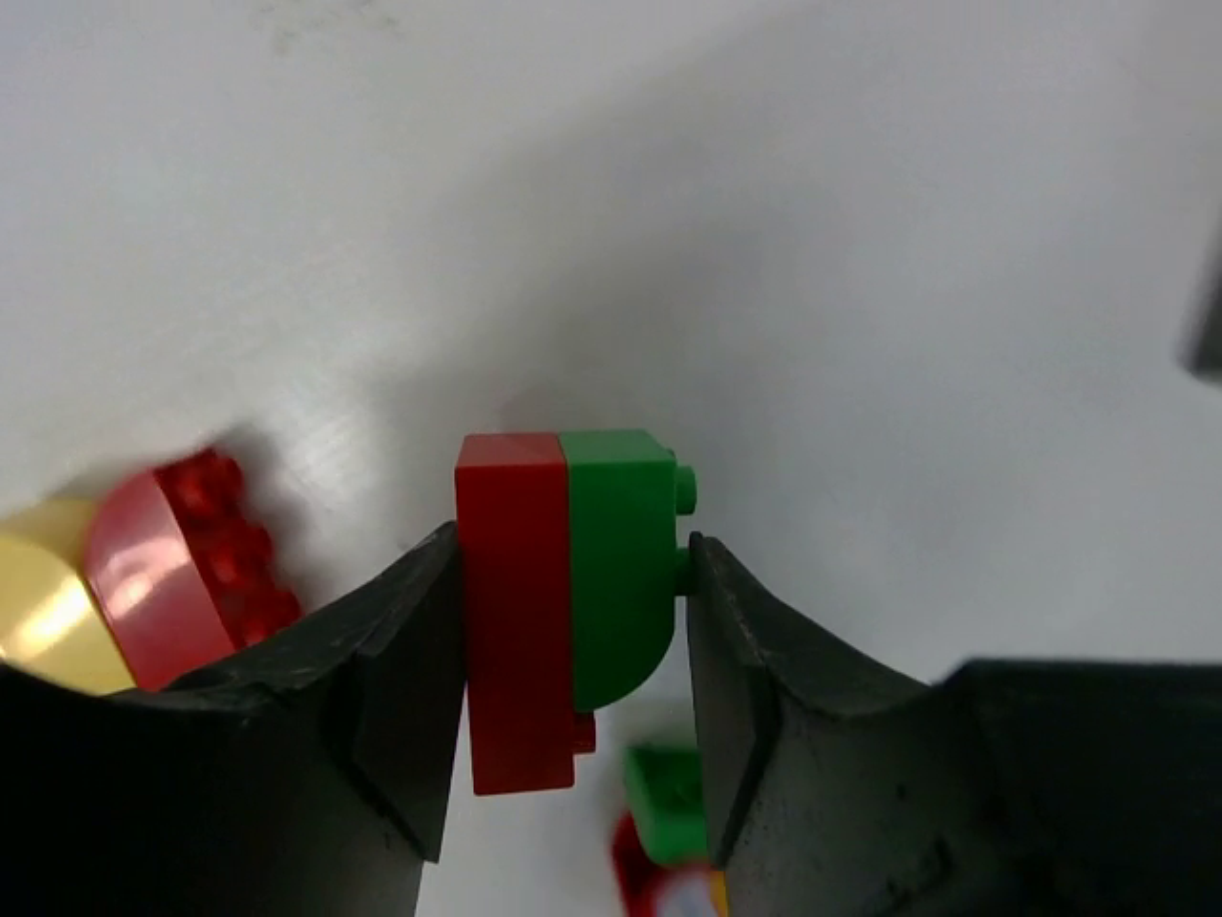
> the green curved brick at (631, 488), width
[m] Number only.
0.021
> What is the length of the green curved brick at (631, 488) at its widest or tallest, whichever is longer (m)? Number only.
0.047
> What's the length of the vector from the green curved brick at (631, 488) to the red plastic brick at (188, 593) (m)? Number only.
0.084
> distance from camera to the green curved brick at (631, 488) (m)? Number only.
0.132
